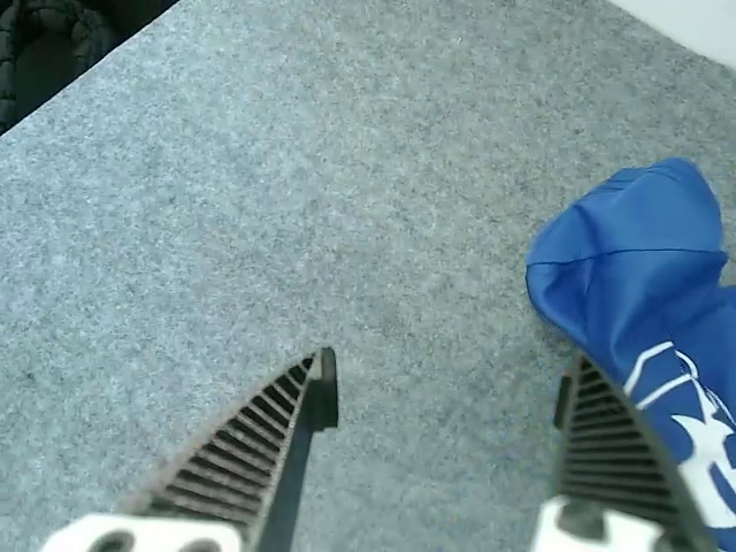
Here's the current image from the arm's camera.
Checking the point at (132, 374) against the point at (534, 147), the one with less depth is the point at (132, 374).
Checking the point at (55, 413) against the point at (715, 60), the one with less depth is the point at (55, 413).
Checking the point at (360, 139) against the point at (48, 362), the one with less depth is the point at (48, 362).
The estimated depth of the point at (629, 22) from the camera is 43.5 cm.
The vector from the point at (360, 139) to the point at (48, 362) has a length of 26.3 cm.
